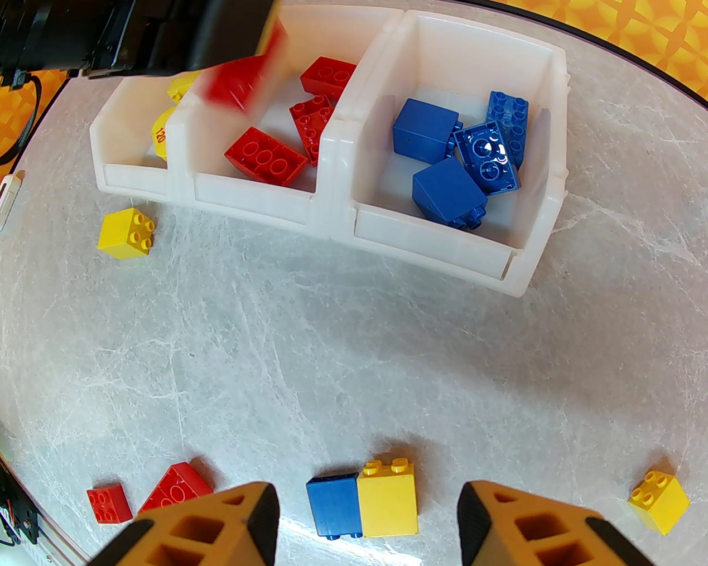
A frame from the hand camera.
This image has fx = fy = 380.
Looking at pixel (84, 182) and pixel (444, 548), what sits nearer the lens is pixel (444, 548).
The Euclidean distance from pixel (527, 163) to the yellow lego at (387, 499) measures 22.9 cm.
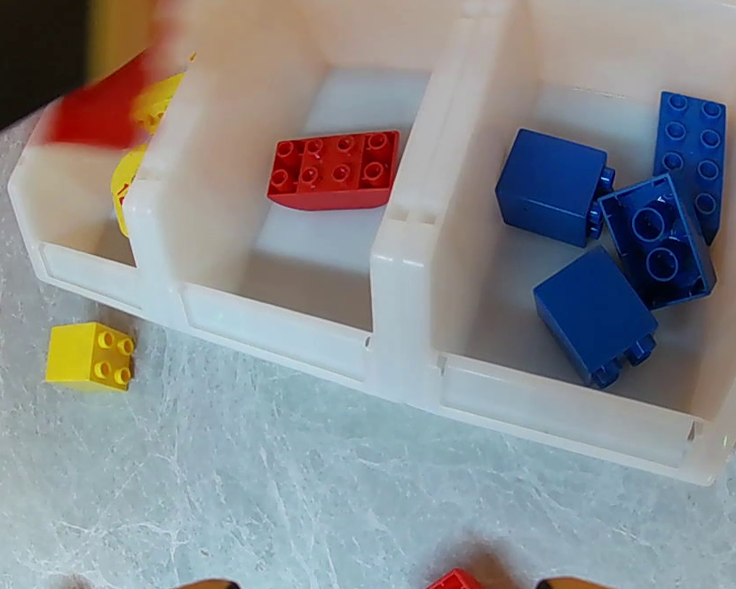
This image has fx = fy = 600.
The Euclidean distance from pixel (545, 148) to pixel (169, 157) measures 15.7 cm.
